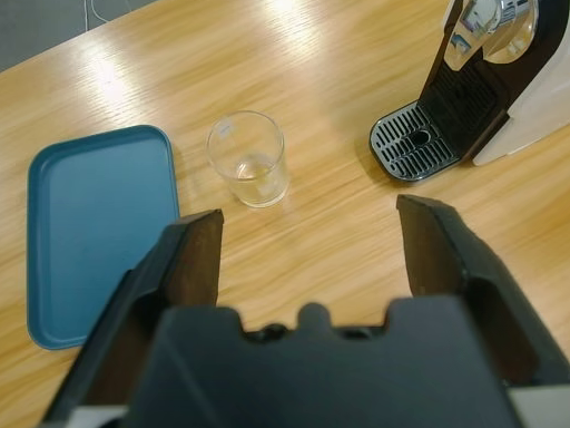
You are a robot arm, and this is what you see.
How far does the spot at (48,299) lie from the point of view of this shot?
375 mm
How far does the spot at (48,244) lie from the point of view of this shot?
395 mm
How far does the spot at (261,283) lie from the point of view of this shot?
353 mm
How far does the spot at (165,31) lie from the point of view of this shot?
475 mm
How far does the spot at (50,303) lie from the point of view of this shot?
373 mm
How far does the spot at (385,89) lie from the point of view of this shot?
409 mm
